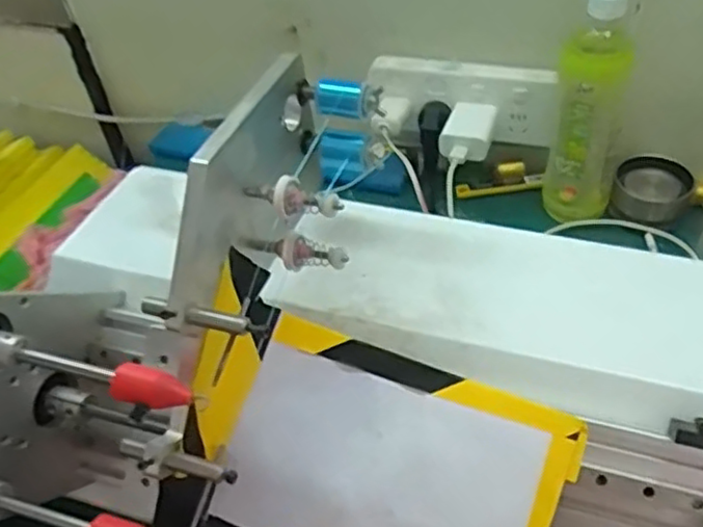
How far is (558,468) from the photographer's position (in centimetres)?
34.8

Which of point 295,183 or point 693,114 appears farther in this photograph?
point 693,114

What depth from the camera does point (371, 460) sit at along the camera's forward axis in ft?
1.22

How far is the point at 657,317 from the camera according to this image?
0.41 metres

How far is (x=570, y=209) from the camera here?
0.66m

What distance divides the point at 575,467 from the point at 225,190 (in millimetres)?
241

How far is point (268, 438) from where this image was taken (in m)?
0.41

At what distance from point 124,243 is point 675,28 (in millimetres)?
515

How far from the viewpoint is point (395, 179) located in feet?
2.40

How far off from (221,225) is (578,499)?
248 millimetres

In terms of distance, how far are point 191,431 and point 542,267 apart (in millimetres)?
241

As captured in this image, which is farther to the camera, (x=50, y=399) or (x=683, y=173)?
(x=683, y=173)

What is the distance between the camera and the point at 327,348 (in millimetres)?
406

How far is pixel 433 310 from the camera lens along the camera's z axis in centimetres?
43.5

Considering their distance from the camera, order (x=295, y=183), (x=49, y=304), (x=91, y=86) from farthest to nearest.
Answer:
1. (x=91, y=86)
2. (x=49, y=304)
3. (x=295, y=183)

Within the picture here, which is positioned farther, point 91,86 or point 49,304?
point 91,86

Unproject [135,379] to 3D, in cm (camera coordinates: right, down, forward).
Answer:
(-10.8, 5.9, 34.9)

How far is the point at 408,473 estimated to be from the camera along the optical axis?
1.199 ft

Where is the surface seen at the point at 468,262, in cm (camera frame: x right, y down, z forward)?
(7.9, -0.1, 45.2)

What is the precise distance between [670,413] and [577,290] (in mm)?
94

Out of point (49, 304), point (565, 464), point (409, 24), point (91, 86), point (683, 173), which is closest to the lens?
point (565, 464)

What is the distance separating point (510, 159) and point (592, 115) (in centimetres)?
14.4

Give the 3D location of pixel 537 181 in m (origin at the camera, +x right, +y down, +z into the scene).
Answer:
(0.196, -0.086, 0.710)
